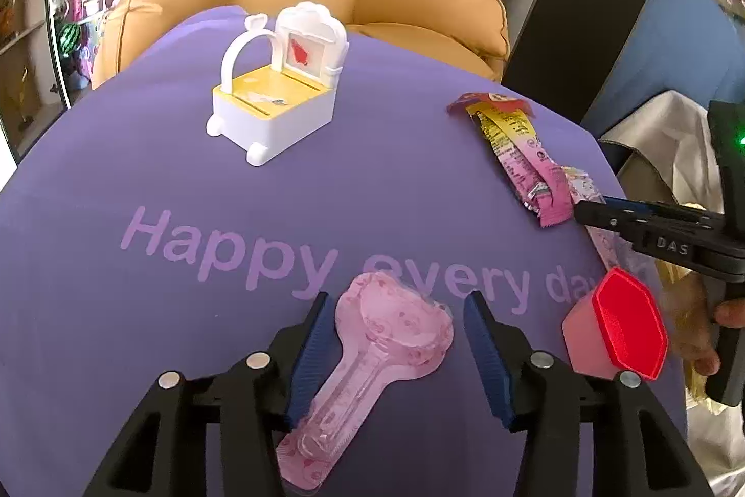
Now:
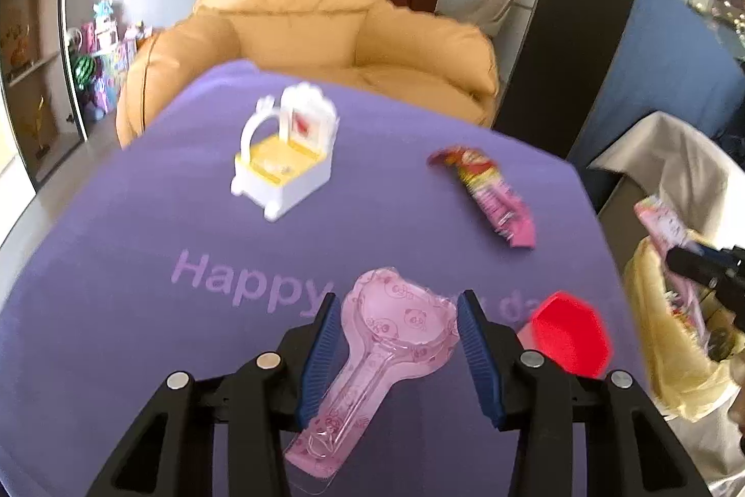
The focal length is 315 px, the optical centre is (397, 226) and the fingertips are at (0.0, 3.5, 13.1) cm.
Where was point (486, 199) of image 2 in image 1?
[513, 163]
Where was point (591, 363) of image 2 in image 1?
[648, 353]
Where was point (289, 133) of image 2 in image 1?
[283, 59]
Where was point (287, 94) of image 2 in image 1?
[284, 14]
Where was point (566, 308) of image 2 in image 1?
[624, 288]
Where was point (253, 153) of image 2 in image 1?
[237, 84]
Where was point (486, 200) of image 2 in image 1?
[514, 164]
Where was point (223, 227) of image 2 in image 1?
[195, 176]
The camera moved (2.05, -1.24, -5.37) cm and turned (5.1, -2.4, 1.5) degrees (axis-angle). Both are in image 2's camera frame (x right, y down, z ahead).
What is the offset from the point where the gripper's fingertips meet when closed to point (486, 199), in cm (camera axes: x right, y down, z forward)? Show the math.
In image 1: (513, 163)
Lens distortion: too large to triangulate
Depth ~ 27.0 cm
Right of the camera ~ 7.9 cm
Down from the camera ~ -2.4 cm
From the fingertips = (right, down, depth) - fingertips = (7.9, -2.4, 27.0) - (0.0, 3.5, 13.1) = (7.9, -5.9, 13.9) cm
If I closed now, would that point be between the fingertips? no
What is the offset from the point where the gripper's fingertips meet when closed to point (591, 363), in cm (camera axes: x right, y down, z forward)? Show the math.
In image 1: (648, 353)
Lens distortion: too large to triangulate
Depth ~ 17.1 cm
Right of the camera ~ 13.4 cm
Down from the camera ~ 9.4 cm
From the fingertips = (right, down, depth) - fingertips = (13.4, 9.4, 17.1) - (0.0, 3.5, 13.1) = (13.4, 5.9, 4.0) cm
If I closed now, would that point be between the fingertips? no
